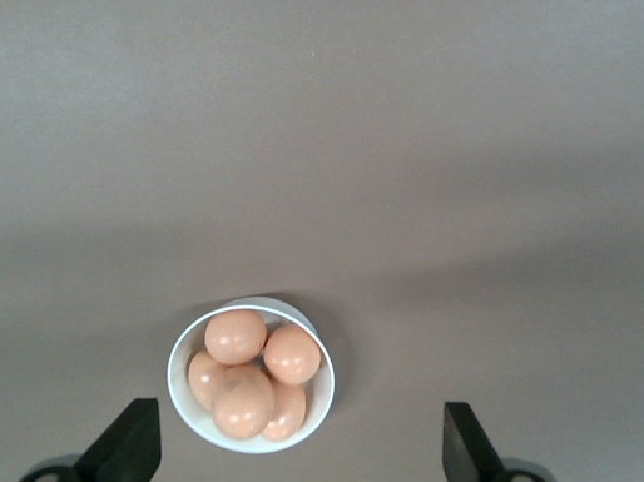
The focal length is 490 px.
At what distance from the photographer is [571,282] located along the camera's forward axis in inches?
14.47

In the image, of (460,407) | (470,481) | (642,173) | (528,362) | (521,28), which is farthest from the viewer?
(528,362)

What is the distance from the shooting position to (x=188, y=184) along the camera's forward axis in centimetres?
35.3

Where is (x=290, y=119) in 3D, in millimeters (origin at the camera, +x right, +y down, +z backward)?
(-22, -85, -338)

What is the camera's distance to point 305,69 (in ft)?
1.079

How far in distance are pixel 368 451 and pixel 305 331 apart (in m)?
0.146

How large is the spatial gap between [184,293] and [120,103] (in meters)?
0.146

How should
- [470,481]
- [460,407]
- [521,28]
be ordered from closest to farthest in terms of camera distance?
[470,481], [460,407], [521,28]

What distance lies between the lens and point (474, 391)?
39.6cm

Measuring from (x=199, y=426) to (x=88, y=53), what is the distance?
10.80 inches

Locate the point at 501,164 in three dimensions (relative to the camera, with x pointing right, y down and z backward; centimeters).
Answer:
(12.9, -5.5, -34.3)

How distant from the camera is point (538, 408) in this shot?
0.399 metres

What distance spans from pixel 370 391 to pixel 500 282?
13.7 centimetres

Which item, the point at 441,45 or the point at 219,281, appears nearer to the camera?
the point at 441,45

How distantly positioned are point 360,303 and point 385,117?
0.141m

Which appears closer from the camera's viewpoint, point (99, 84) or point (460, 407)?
point (460, 407)

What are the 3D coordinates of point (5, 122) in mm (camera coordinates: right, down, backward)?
(-222, -84, -344)

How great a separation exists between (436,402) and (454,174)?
0.622ft

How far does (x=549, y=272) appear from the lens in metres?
0.366

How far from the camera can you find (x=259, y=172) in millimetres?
349

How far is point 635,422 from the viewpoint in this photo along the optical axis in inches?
15.79

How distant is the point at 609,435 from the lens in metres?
0.405

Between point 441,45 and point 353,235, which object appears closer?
point 441,45
